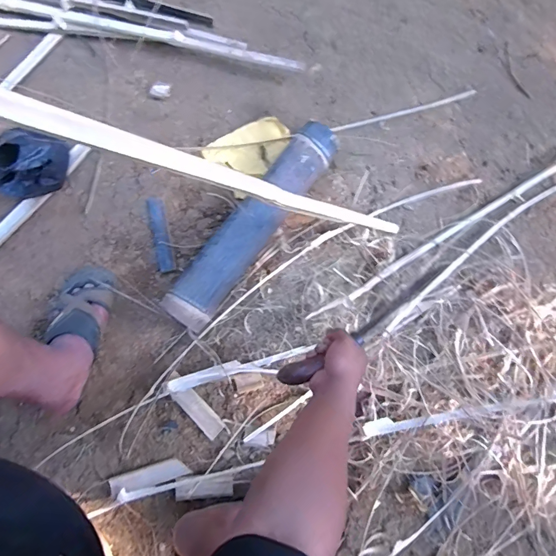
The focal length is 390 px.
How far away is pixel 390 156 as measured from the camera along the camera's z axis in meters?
0.852

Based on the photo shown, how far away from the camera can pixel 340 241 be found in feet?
2.653

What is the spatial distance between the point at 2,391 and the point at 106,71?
76.1 centimetres

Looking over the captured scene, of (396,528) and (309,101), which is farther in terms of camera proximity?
(309,101)

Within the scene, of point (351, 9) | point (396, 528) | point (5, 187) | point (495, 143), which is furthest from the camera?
point (351, 9)

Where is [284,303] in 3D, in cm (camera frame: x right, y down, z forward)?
(1.2, 5.1, 77.8)

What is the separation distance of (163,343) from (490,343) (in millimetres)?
628

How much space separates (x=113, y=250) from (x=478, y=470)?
808 millimetres

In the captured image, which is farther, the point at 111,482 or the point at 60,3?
the point at 60,3

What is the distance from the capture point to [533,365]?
72.7cm

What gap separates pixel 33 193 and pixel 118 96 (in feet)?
1.028

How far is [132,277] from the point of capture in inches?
31.38

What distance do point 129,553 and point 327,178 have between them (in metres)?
0.792

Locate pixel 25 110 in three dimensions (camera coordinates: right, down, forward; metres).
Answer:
(-0.206, -0.137, 0.319)

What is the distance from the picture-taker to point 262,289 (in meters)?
0.781

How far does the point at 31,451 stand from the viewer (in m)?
0.727

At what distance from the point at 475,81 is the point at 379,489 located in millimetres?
901

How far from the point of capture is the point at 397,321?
0.749 metres

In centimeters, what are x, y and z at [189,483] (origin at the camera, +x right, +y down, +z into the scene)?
(-15.6, 36.3, 69.0)

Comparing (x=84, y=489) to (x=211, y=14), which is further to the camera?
(x=211, y=14)

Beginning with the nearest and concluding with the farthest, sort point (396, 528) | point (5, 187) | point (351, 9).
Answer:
point (396, 528) → point (5, 187) → point (351, 9)

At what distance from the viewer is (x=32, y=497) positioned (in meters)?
0.307

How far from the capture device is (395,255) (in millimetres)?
794
